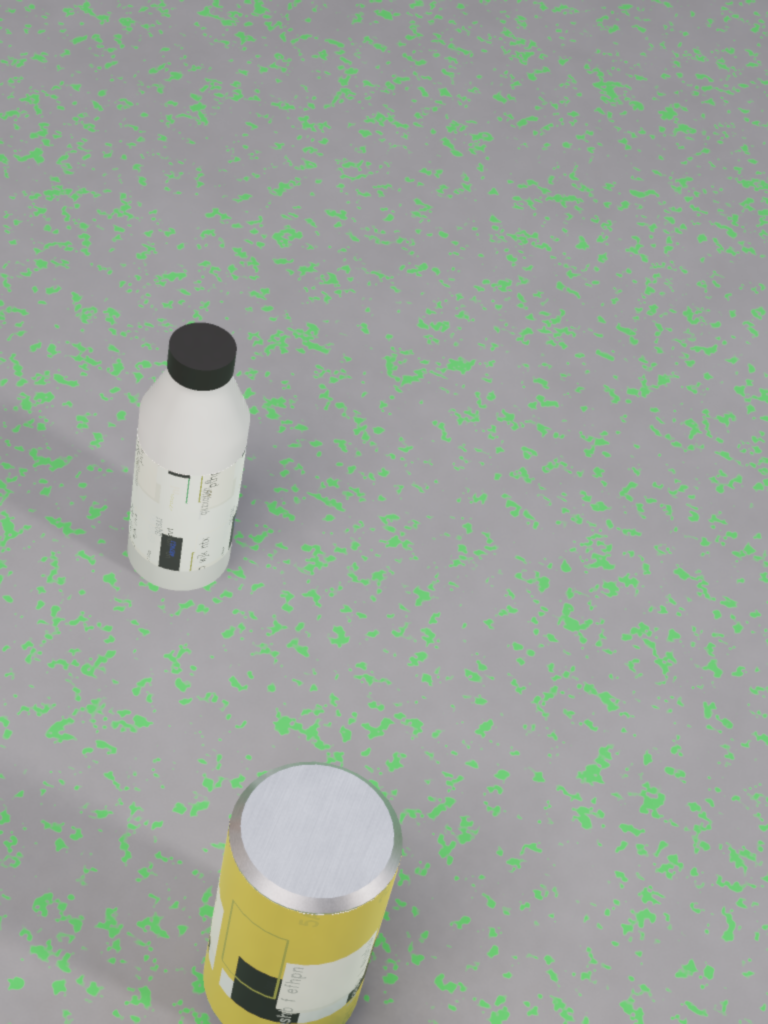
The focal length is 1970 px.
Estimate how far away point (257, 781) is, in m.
0.752
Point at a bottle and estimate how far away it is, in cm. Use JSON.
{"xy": [189, 462], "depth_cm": 88.8}
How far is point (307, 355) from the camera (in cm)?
107.7
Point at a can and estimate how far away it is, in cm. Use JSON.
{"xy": [300, 896], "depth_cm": 72.1}
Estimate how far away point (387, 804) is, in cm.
75.4
